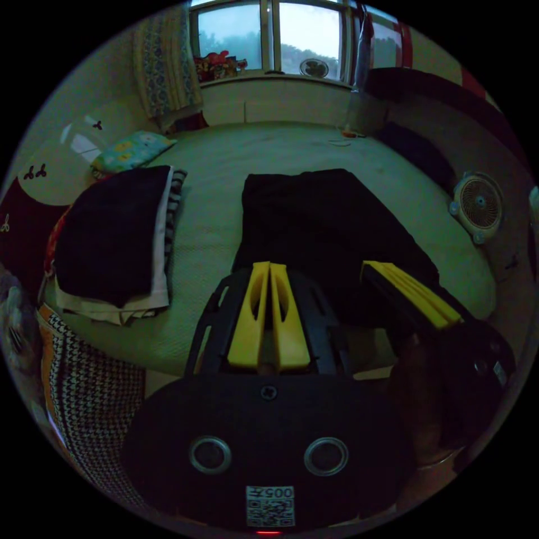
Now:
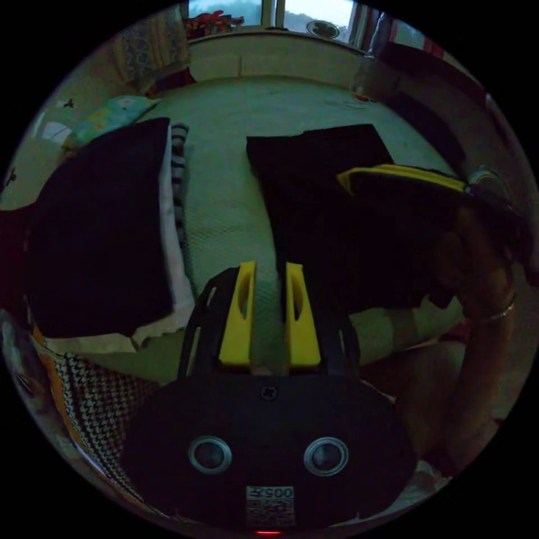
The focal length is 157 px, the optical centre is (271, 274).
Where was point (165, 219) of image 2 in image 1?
[157, 235]
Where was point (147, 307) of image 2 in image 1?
[133, 286]
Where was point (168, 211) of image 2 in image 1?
[160, 230]
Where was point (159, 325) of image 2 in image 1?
[139, 304]
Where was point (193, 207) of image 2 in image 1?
[181, 231]
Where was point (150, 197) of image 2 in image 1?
[150, 219]
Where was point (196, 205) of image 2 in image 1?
[184, 230]
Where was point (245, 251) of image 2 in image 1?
[209, 262]
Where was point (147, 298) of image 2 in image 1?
[135, 280]
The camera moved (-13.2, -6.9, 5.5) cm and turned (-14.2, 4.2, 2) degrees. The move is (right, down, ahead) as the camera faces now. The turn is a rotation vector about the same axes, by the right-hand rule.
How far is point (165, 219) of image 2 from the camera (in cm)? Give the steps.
In image 1: (157, 235)
Lens distortion: too large to triangulate
Depth: about 20.4 cm
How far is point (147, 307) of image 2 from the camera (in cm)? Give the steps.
In image 1: (133, 286)
Lens distortion: too large to triangulate
Depth: about 17.0 cm
